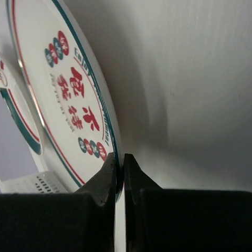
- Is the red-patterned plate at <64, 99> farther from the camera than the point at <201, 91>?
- yes
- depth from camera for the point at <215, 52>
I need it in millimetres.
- The point at <215, 52> sits about 85 millimetres away.
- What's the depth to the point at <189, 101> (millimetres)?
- Roughly 104 millimetres.
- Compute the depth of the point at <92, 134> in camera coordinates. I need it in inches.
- Depth: 7.8 inches.
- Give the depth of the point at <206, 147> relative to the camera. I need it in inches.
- About 4.2 inches from the camera.
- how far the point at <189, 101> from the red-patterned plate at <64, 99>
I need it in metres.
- Best guess: 0.154 metres.
